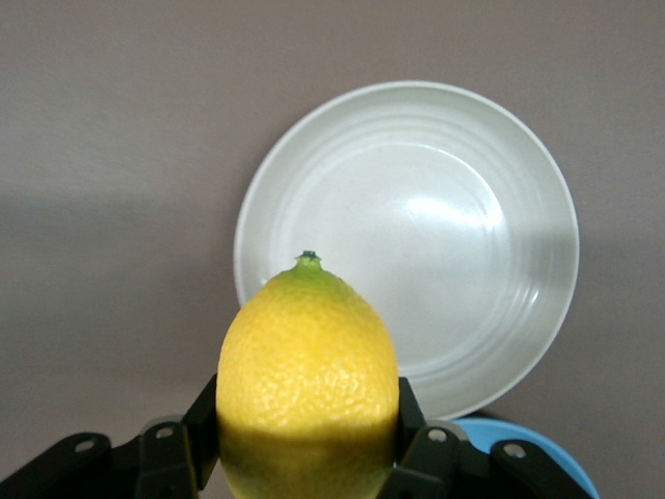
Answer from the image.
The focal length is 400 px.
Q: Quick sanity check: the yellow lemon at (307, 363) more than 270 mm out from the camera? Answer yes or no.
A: No
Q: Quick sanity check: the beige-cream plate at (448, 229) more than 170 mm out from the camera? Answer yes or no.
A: Yes
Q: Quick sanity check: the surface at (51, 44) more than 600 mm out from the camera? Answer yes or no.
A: No
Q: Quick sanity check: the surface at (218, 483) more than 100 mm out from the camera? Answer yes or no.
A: Yes
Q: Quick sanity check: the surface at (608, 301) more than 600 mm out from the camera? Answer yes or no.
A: No
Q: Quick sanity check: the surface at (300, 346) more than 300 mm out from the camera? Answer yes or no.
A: No
